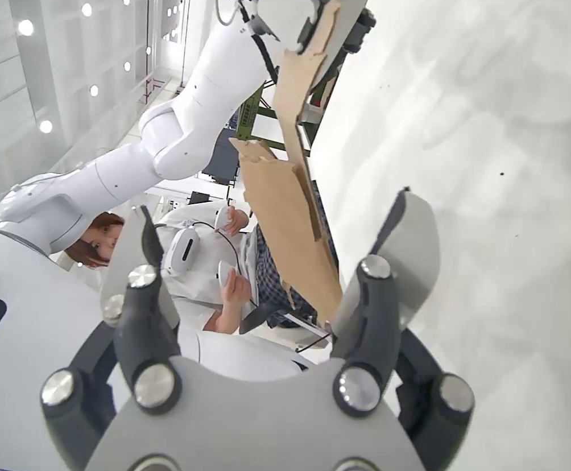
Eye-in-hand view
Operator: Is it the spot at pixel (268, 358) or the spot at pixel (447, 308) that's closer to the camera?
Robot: The spot at pixel (447, 308)
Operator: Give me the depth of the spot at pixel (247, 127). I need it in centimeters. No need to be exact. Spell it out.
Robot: Ninety-six centimetres
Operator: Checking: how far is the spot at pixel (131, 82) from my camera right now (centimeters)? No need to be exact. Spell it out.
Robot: Five hundred forty-seven centimetres
